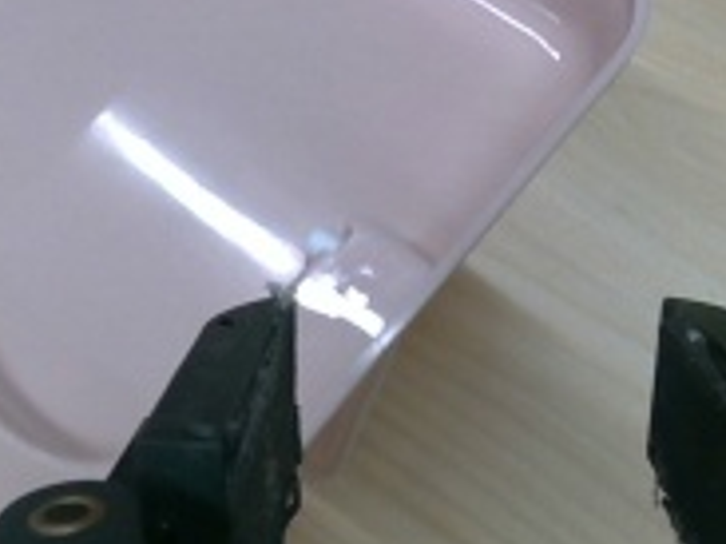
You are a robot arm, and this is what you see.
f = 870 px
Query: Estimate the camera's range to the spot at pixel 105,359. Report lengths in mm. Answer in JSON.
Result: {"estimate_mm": 178}
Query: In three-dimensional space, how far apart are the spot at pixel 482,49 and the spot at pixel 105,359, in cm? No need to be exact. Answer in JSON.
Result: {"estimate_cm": 11}
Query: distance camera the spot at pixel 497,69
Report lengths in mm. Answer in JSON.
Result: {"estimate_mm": 194}
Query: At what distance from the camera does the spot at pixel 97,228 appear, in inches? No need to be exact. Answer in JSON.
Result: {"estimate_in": 7}
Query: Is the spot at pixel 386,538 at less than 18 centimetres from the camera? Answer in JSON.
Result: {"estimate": false}
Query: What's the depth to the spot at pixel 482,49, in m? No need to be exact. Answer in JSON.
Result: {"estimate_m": 0.20}
